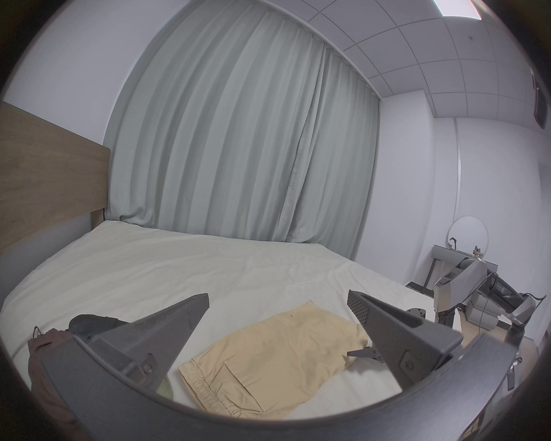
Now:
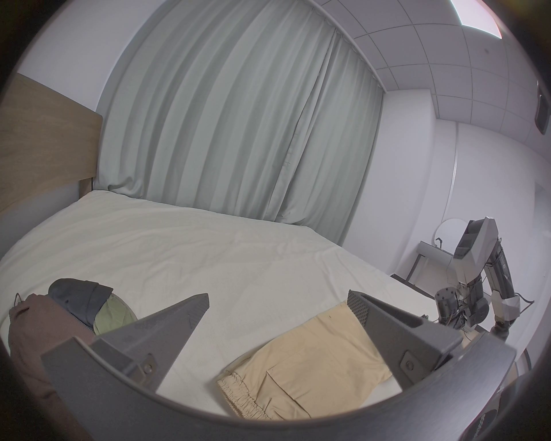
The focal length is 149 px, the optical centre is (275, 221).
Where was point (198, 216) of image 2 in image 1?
[209, 243]
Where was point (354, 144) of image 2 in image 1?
[356, 156]
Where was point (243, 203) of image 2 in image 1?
[253, 227]
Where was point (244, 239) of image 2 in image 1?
[255, 264]
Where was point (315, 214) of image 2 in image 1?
[325, 230]
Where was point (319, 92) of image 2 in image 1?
[317, 109]
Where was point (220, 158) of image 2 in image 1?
[227, 184]
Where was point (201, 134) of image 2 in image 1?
[207, 163]
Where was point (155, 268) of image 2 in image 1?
[171, 300]
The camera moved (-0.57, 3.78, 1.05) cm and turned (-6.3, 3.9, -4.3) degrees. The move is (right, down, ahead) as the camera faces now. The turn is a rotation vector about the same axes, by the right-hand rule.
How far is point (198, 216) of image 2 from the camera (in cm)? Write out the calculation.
Same point in image 1: (209, 243)
Lens distortion: small
Corrected for the turn = (209, 243) rotated by (6.3, -3.9, 4.3) degrees = (196, 221)
Parallax in y = 221 - 216 = 5 px, too small to triangulate
Depth ≈ 87.1 cm
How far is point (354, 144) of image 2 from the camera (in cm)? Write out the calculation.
Same point in image 1: (356, 156)
Lens distortion: too large to triangulate
Depth ≈ 162.5 cm
